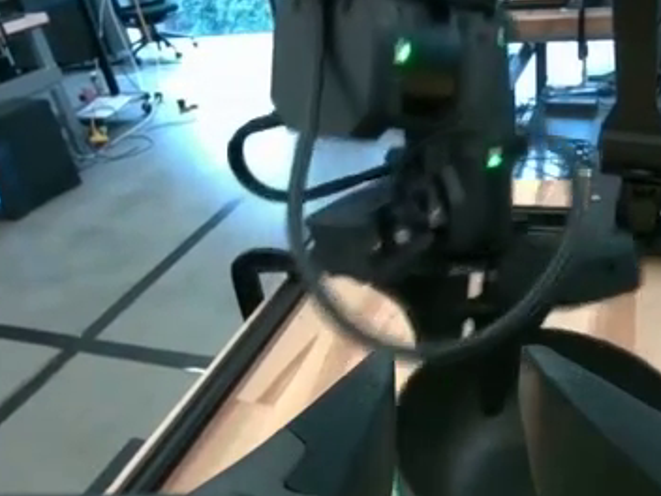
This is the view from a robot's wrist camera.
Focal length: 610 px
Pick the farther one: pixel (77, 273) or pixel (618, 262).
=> pixel (77, 273)
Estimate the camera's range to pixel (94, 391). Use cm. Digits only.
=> 204
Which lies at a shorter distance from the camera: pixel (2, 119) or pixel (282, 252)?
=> pixel (282, 252)
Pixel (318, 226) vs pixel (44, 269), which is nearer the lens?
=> pixel (318, 226)
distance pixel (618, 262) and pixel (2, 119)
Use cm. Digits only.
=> 363
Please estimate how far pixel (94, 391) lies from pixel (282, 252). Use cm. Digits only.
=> 157
